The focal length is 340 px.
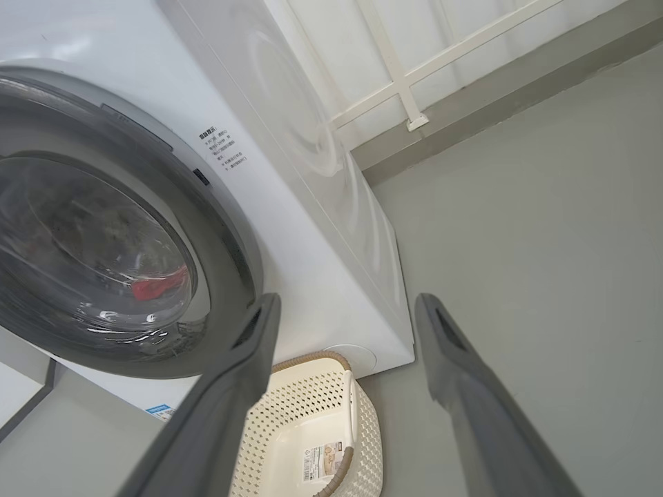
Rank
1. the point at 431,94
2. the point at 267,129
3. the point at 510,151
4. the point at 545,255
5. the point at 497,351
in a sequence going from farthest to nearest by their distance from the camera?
the point at 431,94 > the point at 510,151 > the point at 545,255 > the point at 497,351 > the point at 267,129

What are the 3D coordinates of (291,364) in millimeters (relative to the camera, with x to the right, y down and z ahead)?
(-74, 210, 599)

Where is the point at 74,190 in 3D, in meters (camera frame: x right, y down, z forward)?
(-0.357, -0.081, 0.477)

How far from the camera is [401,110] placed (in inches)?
53.91

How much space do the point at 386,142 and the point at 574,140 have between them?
0.648 metres

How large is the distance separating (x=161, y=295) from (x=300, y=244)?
332mm

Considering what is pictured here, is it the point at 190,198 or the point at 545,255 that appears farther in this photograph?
the point at 545,255

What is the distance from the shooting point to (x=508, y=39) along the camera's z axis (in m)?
1.253

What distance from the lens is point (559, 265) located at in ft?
2.045

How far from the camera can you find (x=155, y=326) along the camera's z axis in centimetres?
56.8

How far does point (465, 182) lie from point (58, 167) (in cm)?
93.1

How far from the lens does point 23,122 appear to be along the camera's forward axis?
1.110 feet

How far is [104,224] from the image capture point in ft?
1.789

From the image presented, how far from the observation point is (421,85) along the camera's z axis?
136.6 cm

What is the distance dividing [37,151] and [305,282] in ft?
1.133

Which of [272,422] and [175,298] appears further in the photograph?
[272,422]

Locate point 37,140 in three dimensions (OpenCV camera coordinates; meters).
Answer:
(-0.308, -0.113, 0.359)

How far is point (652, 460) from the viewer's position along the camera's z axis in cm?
35.6

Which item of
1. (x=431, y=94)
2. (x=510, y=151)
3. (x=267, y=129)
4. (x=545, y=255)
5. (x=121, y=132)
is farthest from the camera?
(x=431, y=94)

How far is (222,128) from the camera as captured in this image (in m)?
0.372

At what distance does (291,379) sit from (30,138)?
0.504 meters

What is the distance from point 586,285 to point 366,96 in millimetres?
1003

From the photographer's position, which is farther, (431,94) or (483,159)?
(431,94)
